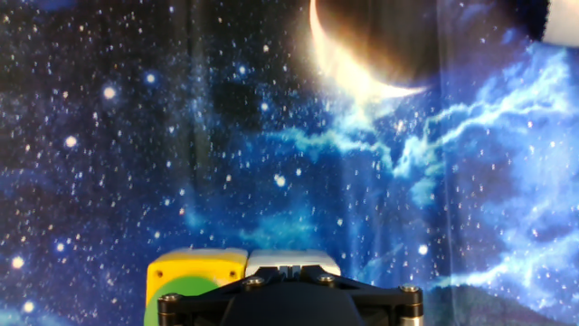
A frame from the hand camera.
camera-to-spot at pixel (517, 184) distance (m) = 0.382
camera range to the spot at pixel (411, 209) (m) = 0.375
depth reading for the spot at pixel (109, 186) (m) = 0.360
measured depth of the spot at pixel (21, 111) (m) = 0.358
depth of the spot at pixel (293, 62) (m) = 0.374
